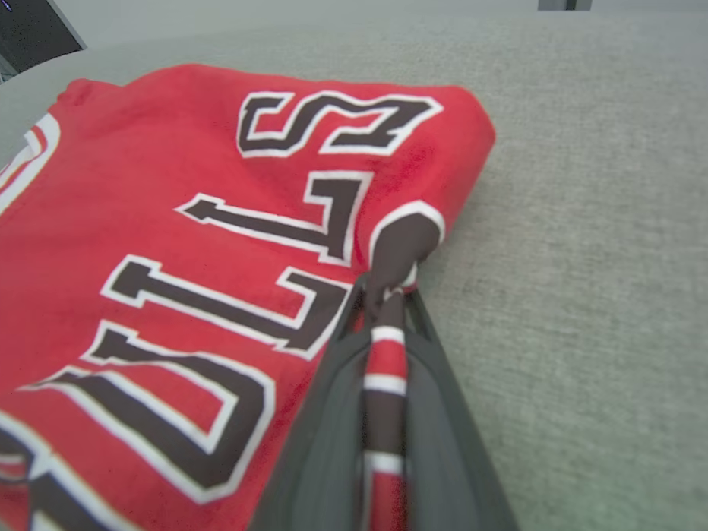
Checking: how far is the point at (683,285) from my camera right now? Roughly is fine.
~3 inches
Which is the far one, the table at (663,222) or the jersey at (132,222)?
the jersey
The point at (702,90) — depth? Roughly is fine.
~5 inches
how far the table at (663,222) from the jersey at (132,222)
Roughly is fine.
~6 inches
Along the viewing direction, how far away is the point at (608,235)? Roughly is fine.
~4 inches
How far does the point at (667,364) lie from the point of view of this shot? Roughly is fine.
~3 inches
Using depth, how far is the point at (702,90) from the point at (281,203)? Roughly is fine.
~7 inches
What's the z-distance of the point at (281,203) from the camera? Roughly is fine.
~5 inches
